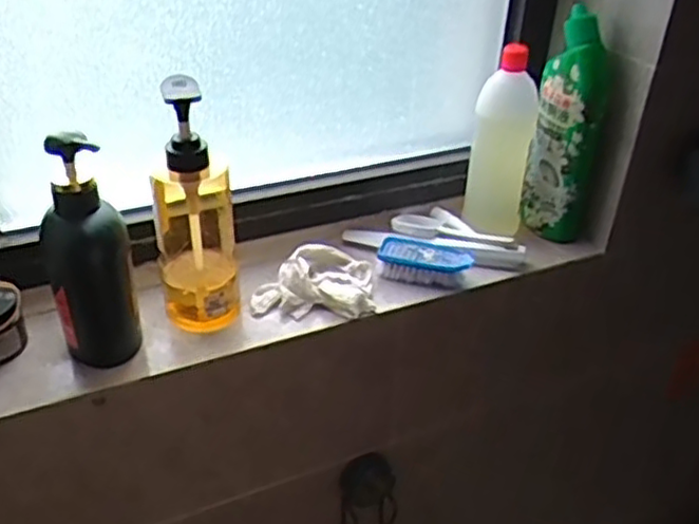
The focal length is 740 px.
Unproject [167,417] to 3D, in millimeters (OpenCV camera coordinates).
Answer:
(-161, 137, 653)

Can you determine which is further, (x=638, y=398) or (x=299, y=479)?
(x=638, y=398)

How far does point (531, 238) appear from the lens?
2.713 feet

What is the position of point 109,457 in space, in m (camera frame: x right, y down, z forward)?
(-0.208, 0.169, 0.640)

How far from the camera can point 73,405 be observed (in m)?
0.611

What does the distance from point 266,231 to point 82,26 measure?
26.3cm

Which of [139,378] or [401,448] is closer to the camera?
[139,378]

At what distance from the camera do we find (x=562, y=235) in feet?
2.736

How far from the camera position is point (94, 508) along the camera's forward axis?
678 mm

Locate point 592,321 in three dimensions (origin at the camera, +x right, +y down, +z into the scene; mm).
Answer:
(300, 74, 913)

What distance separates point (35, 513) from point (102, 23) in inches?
16.93

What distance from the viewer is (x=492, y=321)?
817mm

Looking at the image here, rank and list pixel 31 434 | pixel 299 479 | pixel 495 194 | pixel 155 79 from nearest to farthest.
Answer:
1. pixel 31 434
2. pixel 155 79
3. pixel 299 479
4. pixel 495 194

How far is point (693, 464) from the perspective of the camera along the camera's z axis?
3.989 ft

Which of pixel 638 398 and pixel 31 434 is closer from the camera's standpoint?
pixel 31 434

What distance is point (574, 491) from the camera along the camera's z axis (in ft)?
3.836

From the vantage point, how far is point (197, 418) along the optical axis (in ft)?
2.211

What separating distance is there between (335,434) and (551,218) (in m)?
0.339

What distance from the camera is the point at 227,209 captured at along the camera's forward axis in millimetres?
657

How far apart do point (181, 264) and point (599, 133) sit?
442mm

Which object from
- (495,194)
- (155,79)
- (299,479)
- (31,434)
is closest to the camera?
(31,434)

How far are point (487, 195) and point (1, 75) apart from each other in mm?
578

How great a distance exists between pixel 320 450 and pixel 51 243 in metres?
0.376
